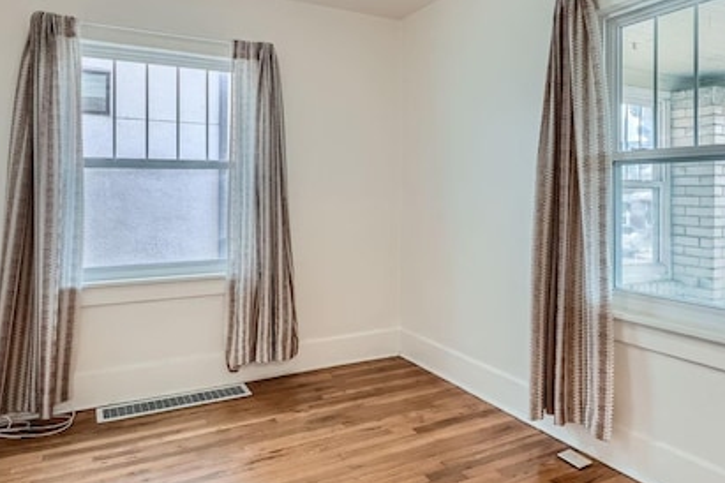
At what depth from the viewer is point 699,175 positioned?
216cm

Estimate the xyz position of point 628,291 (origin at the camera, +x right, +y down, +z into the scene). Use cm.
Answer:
(125, 23, 243)

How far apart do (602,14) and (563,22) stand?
0.62 ft

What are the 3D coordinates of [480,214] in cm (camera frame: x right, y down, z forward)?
(74, -18, 324)

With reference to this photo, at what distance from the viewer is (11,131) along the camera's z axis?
2.91 metres

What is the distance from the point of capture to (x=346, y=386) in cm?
353

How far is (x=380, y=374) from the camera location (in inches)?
148

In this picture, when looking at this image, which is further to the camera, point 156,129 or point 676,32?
point 156,129

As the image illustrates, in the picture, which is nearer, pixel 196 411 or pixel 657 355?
pixel 657 355

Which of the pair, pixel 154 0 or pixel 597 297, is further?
pixel 154 0

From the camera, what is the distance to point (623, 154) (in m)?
2.40

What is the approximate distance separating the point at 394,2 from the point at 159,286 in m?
2.46

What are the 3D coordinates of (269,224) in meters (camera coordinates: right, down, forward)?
(-0.61, -0.12, 3.48)

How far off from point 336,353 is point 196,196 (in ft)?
4.91

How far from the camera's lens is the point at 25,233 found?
2.93 metres

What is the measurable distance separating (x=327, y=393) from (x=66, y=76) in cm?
240

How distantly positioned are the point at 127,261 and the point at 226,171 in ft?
2.67

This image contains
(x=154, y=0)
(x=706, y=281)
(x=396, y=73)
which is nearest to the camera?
(x=706, y=281)

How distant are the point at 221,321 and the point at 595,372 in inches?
90.3

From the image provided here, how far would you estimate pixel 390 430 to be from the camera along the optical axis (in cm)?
289

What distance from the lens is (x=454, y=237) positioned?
350 centimetres

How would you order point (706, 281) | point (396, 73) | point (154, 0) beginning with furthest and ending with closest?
1. point (396, 73)
2. point (154, 0)
3. point (706, 281)

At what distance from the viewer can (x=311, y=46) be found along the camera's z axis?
367 cm
